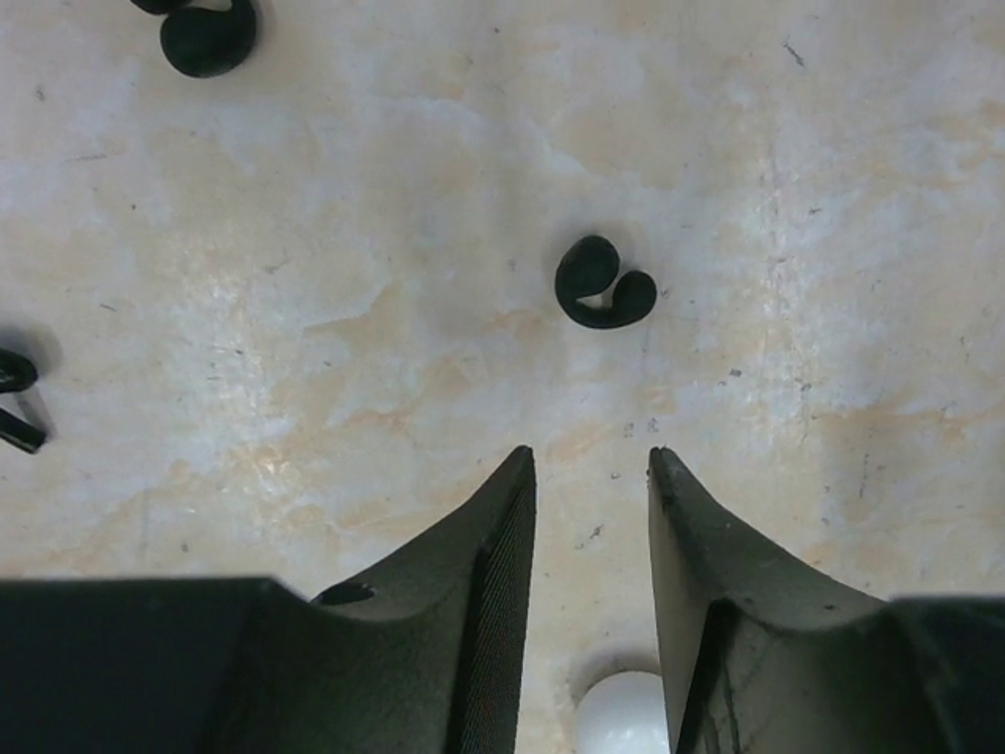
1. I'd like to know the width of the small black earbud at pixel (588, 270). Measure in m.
Approximately 0.018m.
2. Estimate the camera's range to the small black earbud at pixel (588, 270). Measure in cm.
Maybe 17.4cm.
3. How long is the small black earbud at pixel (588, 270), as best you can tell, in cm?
close to 2.6cm
